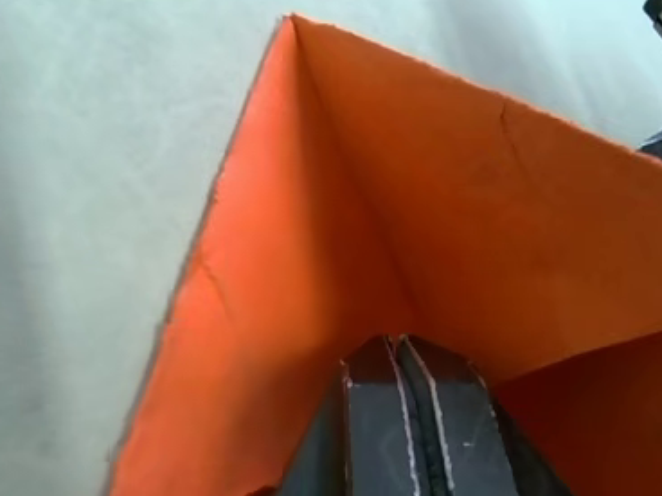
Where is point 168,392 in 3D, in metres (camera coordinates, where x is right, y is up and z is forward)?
(-0.019, -0.017, 0.080)

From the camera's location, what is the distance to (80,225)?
8.6 cm

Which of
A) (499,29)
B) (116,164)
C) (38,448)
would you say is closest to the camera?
(38,448)

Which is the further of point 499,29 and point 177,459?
point 499,29

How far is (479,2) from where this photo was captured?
18.9 cm

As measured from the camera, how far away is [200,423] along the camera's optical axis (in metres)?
0.079

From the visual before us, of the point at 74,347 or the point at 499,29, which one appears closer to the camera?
the point at 74,347

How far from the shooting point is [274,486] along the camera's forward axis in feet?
0.260

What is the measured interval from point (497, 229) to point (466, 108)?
0.015 meters

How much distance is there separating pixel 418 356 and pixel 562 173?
28 millimetres

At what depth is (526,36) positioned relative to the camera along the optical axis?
0.197 metres

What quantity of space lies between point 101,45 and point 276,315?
0.045 m

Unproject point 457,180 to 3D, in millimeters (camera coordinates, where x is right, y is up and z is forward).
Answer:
(16, 8, 90)

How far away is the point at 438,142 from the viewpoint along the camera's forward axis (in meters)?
0.091

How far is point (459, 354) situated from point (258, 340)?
0.084 ft

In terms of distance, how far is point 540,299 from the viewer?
0.083 m

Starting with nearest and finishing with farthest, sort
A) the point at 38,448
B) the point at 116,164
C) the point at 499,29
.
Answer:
the point at 38,448 → the point at 116,164 → the point at 499,29

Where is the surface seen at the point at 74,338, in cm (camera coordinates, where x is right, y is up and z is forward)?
(-2.9, -1.0, 7.8)

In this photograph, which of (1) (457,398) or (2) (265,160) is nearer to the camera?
(1) (457,398)

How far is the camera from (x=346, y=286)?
0.340ft

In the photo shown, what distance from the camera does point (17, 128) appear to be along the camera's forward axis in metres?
0.087

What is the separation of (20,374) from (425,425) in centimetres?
4.2
